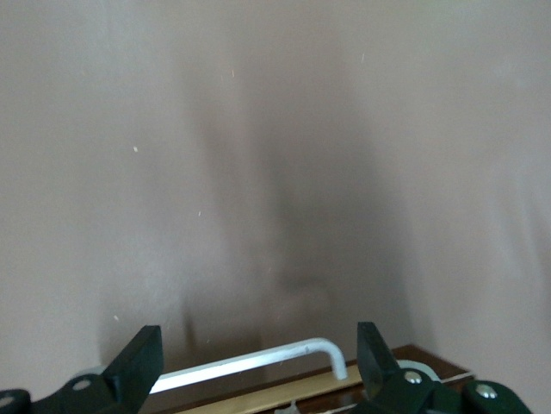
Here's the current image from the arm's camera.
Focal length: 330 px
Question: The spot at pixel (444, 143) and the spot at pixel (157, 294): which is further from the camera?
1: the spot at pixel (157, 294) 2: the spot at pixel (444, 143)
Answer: 2

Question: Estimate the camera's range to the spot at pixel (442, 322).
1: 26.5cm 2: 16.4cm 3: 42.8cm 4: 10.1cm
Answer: 3

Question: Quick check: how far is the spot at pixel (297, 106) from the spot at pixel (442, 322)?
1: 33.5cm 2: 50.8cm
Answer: 1

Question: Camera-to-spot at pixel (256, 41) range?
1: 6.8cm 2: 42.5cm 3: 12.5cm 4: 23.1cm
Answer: 2

